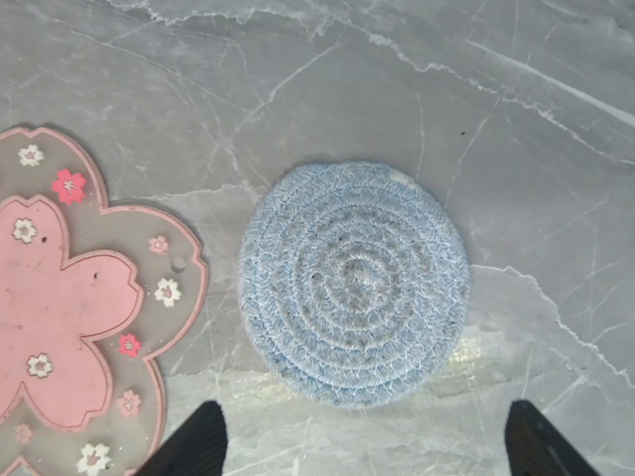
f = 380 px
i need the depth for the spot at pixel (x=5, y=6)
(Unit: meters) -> 0.191 metres
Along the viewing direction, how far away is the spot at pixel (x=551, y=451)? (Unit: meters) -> 0.072 metres
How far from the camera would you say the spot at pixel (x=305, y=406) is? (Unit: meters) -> 0.186 metres
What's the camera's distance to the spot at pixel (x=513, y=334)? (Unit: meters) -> 0.178 metres
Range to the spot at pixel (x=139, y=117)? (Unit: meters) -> 0.188 metres
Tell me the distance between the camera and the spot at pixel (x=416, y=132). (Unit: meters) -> 0.177 metres
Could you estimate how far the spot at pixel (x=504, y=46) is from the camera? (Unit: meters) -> 0.173 metres
